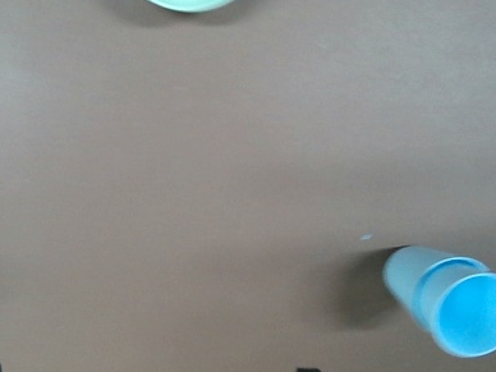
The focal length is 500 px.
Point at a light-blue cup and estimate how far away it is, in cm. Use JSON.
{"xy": [467, 304], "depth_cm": 45.7}
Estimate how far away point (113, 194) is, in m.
0.50
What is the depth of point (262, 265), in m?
0.52
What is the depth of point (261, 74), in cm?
48.7
